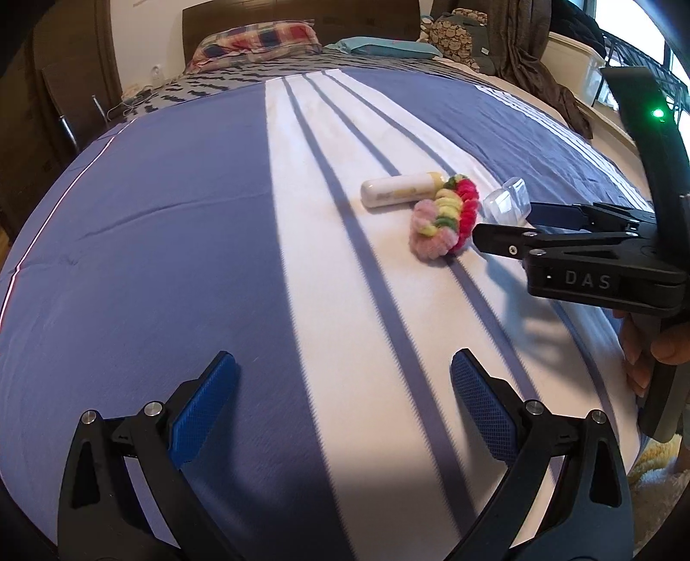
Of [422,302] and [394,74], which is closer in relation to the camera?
[422,302]

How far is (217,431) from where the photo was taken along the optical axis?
9.3 centimetres

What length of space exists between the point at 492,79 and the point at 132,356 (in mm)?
1539

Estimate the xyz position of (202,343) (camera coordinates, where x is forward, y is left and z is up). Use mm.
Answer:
(118, 73, -33)

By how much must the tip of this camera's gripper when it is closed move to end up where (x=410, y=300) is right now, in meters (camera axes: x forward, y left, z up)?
(0.006, -0.034, 0.023)

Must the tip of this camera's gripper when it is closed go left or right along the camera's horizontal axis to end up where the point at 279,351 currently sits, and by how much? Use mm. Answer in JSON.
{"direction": "left", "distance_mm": 31}

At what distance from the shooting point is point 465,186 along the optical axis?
162 mm

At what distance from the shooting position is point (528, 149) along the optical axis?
286mm

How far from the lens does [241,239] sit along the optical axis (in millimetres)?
163

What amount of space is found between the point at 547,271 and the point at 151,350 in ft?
0.64

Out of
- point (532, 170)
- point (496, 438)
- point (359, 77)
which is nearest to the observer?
point (496, 438)

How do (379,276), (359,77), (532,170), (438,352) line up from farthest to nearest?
(359,77) > (532,170) > (379,276) > (438,352)

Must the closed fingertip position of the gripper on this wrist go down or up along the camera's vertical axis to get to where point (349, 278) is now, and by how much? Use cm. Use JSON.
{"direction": "up", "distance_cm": 3.5}

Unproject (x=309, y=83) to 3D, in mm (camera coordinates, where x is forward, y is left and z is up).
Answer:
(451, 78, 415)

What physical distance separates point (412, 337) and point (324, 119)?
11.75 inches

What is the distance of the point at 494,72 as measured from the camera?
3.044ft

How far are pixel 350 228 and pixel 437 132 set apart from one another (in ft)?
0.69

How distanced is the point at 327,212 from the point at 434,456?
0.16 meters

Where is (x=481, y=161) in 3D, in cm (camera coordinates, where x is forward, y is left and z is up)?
(23.5, -14.2, 12.4)

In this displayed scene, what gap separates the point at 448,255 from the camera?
15.6 centimetres

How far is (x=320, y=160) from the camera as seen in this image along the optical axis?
0.23m

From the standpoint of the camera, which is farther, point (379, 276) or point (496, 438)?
point (379, 276)

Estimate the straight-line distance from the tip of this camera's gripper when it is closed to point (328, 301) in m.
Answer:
0.03

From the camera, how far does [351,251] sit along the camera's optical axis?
6.17 inches

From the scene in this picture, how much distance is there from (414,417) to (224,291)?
116mm

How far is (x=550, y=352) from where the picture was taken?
112 millimetres

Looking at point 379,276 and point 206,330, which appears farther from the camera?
point 379,276
